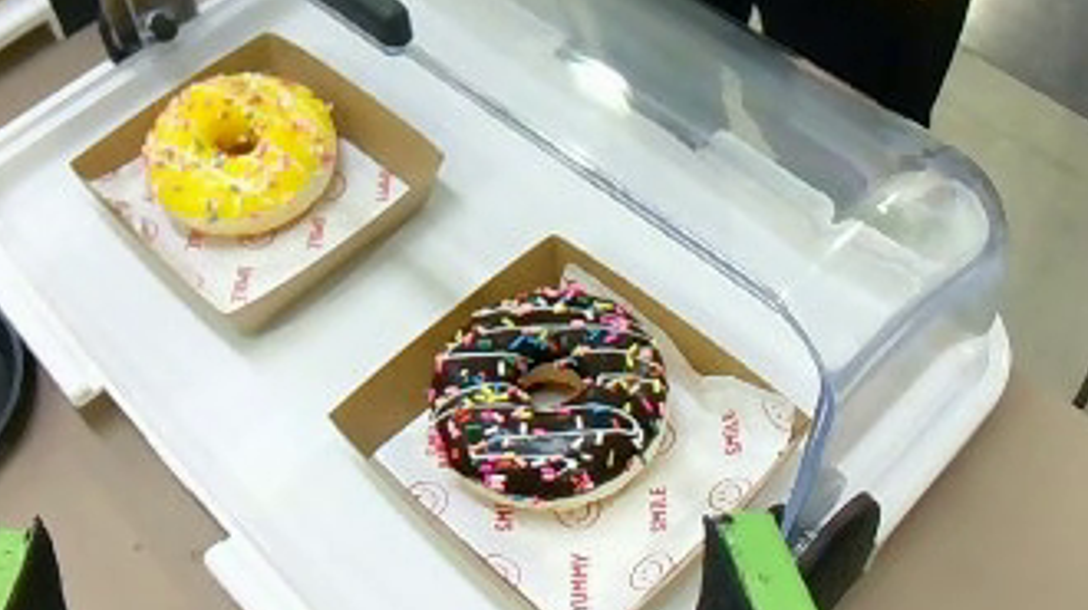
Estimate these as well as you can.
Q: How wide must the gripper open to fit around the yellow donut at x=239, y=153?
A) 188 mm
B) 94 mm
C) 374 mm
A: B) 94 mm
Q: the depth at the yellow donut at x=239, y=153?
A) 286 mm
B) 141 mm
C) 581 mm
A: C) 581 mm
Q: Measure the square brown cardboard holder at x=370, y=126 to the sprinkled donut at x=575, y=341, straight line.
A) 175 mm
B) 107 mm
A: A) 175 mm
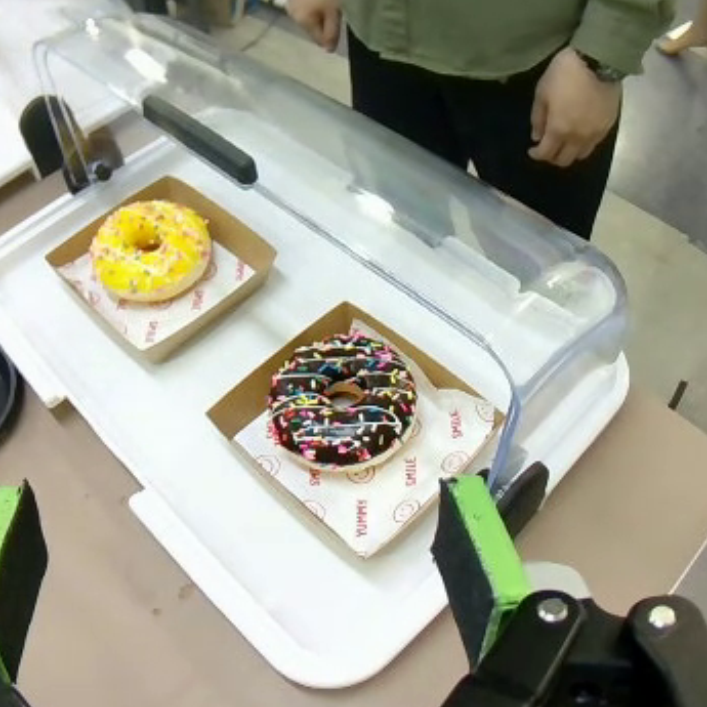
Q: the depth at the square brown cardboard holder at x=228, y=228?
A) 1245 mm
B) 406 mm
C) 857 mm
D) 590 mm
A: D) 590 mm
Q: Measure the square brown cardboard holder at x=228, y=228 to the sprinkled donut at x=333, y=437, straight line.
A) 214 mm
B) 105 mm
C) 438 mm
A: A) 214 mm
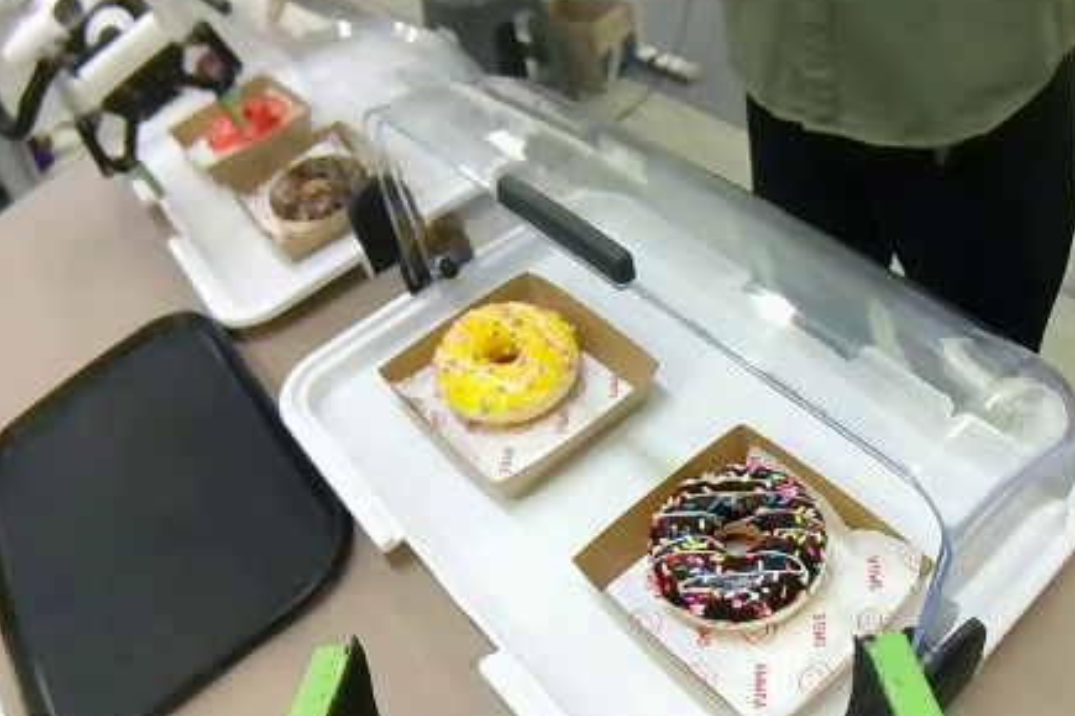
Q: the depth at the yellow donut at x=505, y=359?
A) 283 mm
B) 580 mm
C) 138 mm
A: B) 580 mm
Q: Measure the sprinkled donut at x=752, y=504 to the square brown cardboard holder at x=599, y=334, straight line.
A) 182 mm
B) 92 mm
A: A) 182 mm
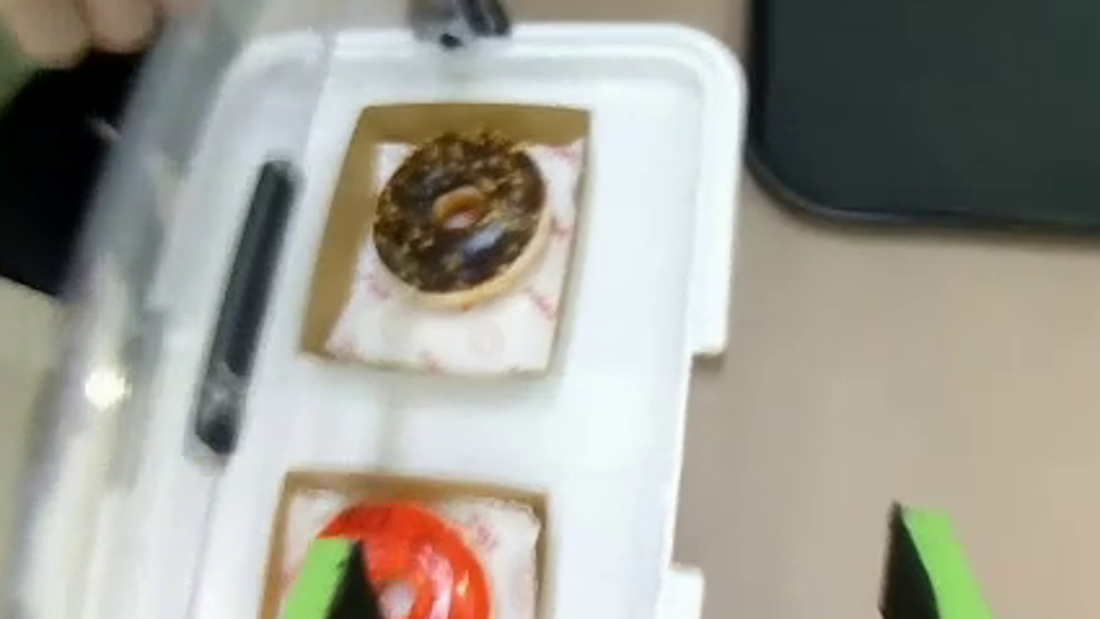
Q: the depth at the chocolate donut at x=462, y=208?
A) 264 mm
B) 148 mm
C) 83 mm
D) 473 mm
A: D) 473 mm
